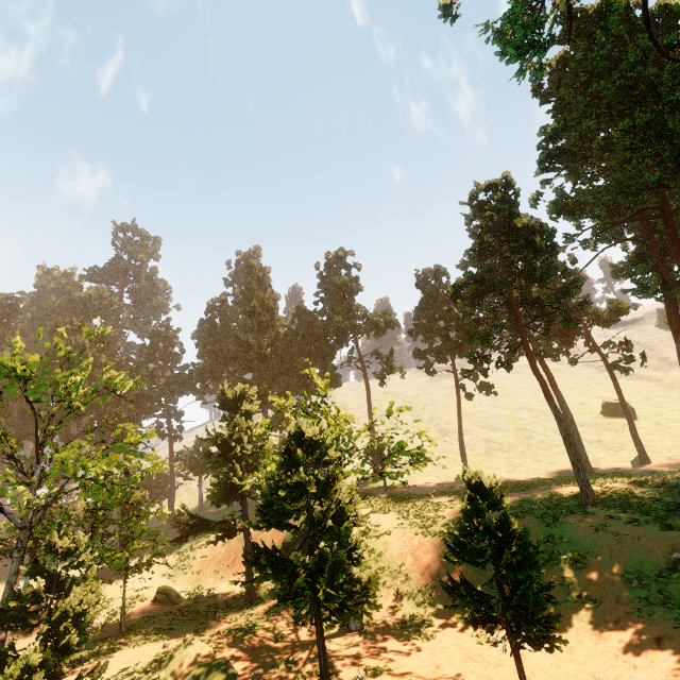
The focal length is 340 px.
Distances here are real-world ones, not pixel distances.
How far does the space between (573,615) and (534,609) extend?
7617 millimetres

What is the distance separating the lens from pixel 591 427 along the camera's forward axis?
4712cm

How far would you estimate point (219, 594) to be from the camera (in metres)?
23.2

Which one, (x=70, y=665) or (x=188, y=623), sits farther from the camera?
(x=188, y=623)

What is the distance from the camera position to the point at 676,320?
78.5 feet

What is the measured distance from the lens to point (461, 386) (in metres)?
38.4

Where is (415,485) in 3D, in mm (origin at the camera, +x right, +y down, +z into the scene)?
(7597, 14503, 34000)

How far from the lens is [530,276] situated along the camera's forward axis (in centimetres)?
2372

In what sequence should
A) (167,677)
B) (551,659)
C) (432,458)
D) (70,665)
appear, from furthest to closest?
1. (432,458)
2. (70,665)
3. (167,677)
4. (551,659)

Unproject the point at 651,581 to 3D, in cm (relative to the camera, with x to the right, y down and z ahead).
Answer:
(1194, 926, 1302)

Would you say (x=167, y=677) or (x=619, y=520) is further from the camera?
(x=619, y=520)

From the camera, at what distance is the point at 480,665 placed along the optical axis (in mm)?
11617

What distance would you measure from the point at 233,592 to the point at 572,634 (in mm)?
20429

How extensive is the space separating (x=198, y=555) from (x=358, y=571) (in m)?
16.9

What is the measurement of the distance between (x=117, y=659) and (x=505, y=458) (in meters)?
39.5

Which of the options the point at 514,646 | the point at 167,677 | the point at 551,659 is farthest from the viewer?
the point at 167,677

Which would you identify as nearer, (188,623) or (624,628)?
(624,628)

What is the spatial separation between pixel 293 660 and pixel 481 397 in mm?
63067

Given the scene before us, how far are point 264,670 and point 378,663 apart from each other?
4.41 m

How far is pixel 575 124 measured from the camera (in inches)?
1040

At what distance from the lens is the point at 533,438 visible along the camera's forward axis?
45.2 m

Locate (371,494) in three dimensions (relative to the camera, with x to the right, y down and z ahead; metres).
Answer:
(2.96, 14.58, 32.06)

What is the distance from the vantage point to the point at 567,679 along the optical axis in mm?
10359
